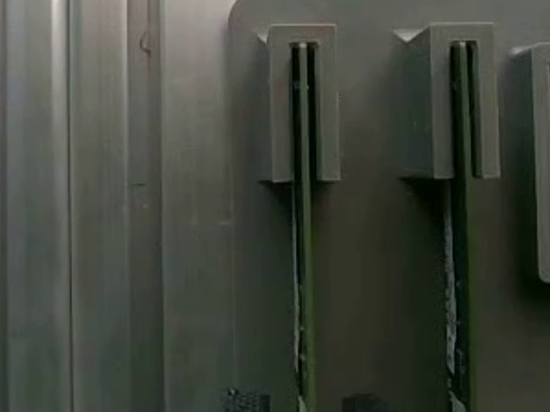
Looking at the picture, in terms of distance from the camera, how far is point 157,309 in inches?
7.44

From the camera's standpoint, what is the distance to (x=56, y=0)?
184 millimetres

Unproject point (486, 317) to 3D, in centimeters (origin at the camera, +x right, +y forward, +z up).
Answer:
(5.4, 18.7, -2.8)

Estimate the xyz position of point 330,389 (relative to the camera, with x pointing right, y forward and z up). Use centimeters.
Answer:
(1.4, 18.5, -4.5)

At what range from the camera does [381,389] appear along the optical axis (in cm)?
18.6

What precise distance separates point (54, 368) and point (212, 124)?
74 millimetres

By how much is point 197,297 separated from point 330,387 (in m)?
0.040

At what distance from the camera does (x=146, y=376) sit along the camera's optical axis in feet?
0.622

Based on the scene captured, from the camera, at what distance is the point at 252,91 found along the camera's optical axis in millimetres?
182

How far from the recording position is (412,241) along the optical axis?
0.185 m

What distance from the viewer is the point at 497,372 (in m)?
0.187

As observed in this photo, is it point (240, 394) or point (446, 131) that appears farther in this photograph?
point (240, 394)

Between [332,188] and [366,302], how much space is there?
0.030 meters

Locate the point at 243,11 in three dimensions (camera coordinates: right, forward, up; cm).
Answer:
(-0.8, 18.2, 5.0)

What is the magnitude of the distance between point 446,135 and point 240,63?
2.19 inches

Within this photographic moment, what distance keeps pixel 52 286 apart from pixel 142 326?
0.025 metres

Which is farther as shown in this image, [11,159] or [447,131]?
[11,159]

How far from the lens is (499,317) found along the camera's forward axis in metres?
0.187

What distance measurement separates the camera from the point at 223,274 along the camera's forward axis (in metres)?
0.187

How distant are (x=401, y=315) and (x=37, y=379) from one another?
94 mm

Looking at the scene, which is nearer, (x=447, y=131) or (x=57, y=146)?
(x=447, y=131)
